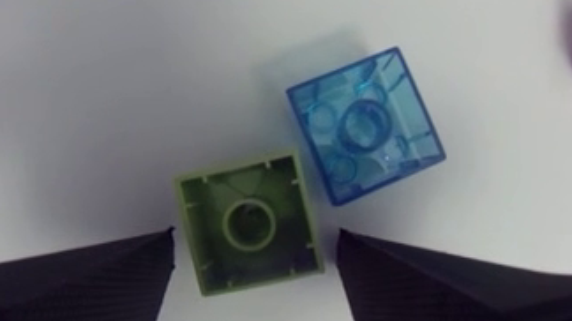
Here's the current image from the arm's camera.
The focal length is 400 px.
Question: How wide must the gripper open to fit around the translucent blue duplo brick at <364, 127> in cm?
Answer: 3.2 cm

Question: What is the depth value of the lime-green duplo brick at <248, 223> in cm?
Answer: 10.1 cm

